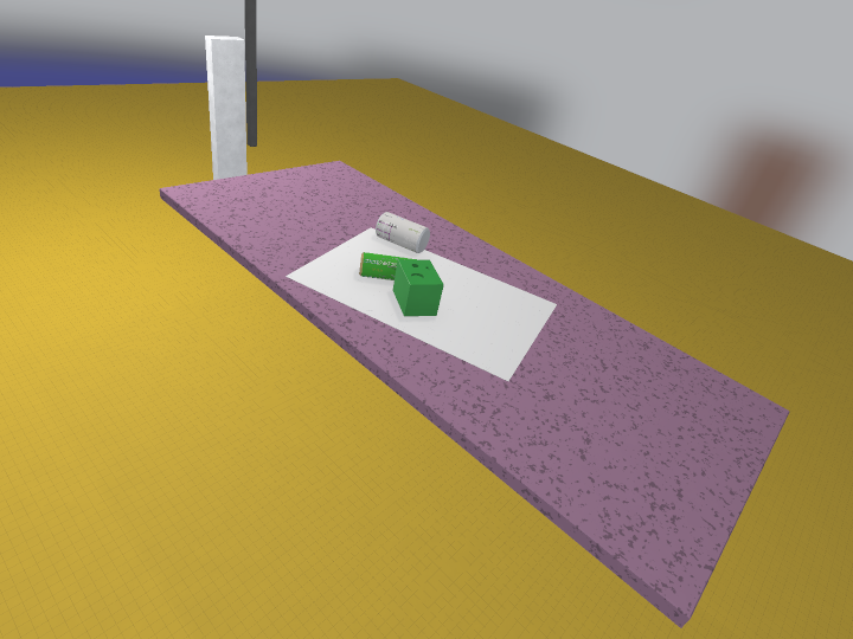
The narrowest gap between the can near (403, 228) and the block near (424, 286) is 143 millimetres.
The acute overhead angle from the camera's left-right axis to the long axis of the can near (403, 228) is 28 degrees.
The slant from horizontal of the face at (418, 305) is 90 degrees.
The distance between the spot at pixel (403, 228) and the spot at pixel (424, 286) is 279 millimetres.
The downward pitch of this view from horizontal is 35 degrees.
